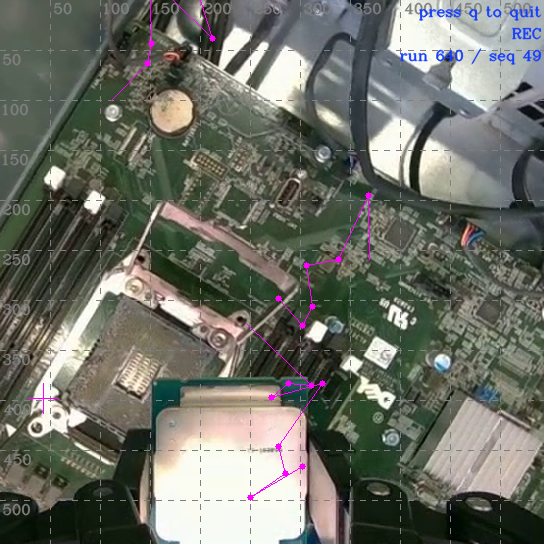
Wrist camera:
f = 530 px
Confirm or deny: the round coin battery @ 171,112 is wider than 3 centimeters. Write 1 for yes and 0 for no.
0
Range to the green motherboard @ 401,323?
25.6 centimeters
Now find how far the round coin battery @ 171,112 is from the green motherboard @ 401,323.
15.0 centimeters
